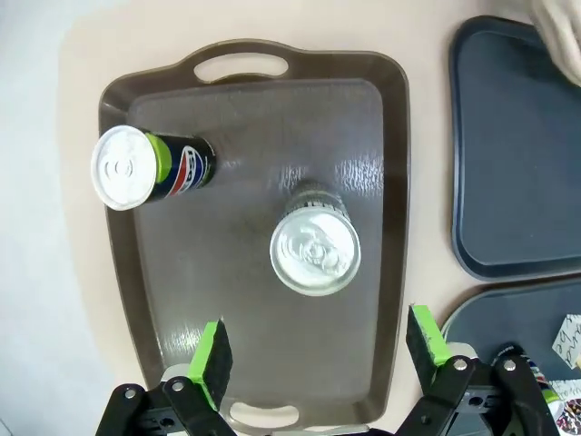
> Depth comparison between the spot at (x=237, y=228) and the spot at (x=433, y=410): which is farther?
The spot at (x=237, y=228) sits farther back.
> Tell me how far it is between the spot at (x=399, y=390) and the spot at (x=401, y=282).
Around 16.2 centimeters, point to point.
> Estimate the distance between the camera and the spot at (x=332, y=283).
It's roughly 19.1 centimeters from the lens.
> please estimate depth for the spot at (x=401, y=282)
The spot at (x=401, y=282) sits about 28.9 centimeters away.
